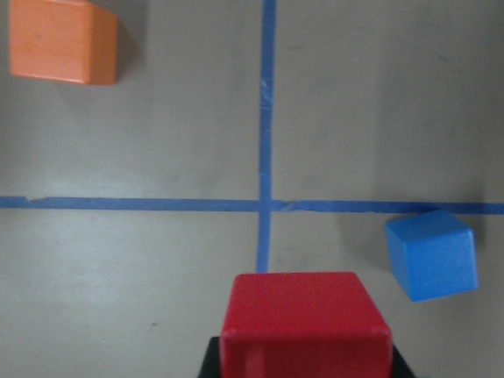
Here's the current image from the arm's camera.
<question>Before I do anything, I need to know how wide the blue block seen at (430,246) is. Use mm. Reply in plain English.</question>
<answer>Probably around 62 millimeters.</answer>
<question>Can you tell how far the blue block seen at (430,246) is from the camera? Use mm. Reply in plain English.</question>
<answer>Maybe 284 millimeters.</answer>
